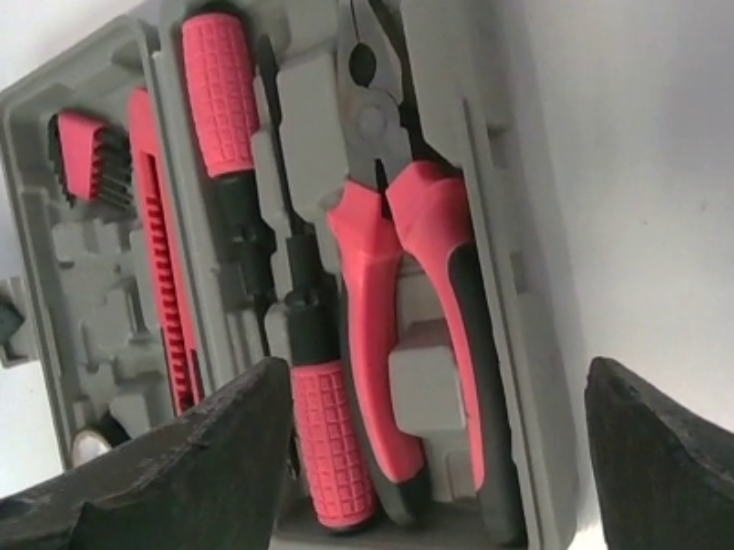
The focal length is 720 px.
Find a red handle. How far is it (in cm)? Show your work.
Location: (218, 70)
Edge pixels: (210, 12), (232, 170)
Apparent size = sqrt((232 - 210)^2 + (170 - 12)^2) = 160 px
Real size ≈ 5.3 cm
Depth = focal length * real size / apparent size = 720 * 5.3 / 160 = 23.9 cm
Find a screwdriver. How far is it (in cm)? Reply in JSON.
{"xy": [327, 441], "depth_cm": 23.0}
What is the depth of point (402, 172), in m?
0.203
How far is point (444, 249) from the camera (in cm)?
19.7
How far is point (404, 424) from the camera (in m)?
0.215
